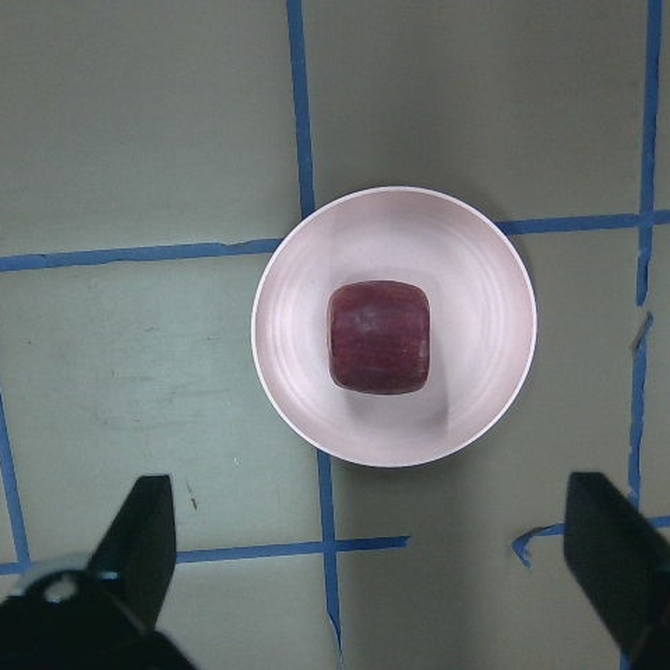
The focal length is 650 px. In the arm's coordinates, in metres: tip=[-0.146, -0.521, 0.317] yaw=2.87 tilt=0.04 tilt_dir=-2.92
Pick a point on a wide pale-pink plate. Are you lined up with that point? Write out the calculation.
Wide pale-pink plate: pixel (485, 337)
Spot straight below the gripper: (333, 321)
Offset right in the image ≈ 0.111 m
Offset up in the image ≈ -0.024 m
Image right, in the arm's axes = (cos(yaw), sin(yaw)) = (cos(2.87), sin(2.87)) = (-0.963, 0.268)
Image up, in the arm's axes = (-sin(yaw), cos(yaw)) = (-0.268, -0.963)
Move = offset right × image right + offset up × image up = 0.111 × (-0.963, 0.268) + (-0.024) × (-0.268, -0.963) = (-0.100, 0.053) m
New position = tip + move = (-0.146, -0.521) + (-0.100, 0.053) = (-0.246, -0.468) m
Distance to move = √((-0.100)² + 0.053²) = 0.113 m
Lined up (within 0.02 m)? 0.113 ≥ 0.02, so no
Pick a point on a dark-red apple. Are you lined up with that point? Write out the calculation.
Dark-red apple: pixel (380, 337)
Spot straight below the gripper: (333, 321)
Offset right in the image ≈ 0.027 m
Offset up in the image ≈ -0.009 m
Image right, in the arm's axes = (cos(yaw), sin(yaw)) = (cos(2.87), sin(2.87)) = (-0.963, 0.268)
Image up, in the arm's axes = (-sin(yaw), cos(yaw)) = (-0.268, -0.963)
Move = offset right × image right + offset up × image up = 0.027 × (-0.963, 0.268) + (-0.009) × (-0.268, -0.963) = (-0.024, 0.016) m
New position = tip + move = (-0.146, -0.521) + (-0.024, 0.016) = (-0.170, -0.505) m
Distance to move = √((-0.024)² + 0.016²) = 0.029 m
Lined up (within 0.02 m)? 0.029 ≥ 0.02, so no
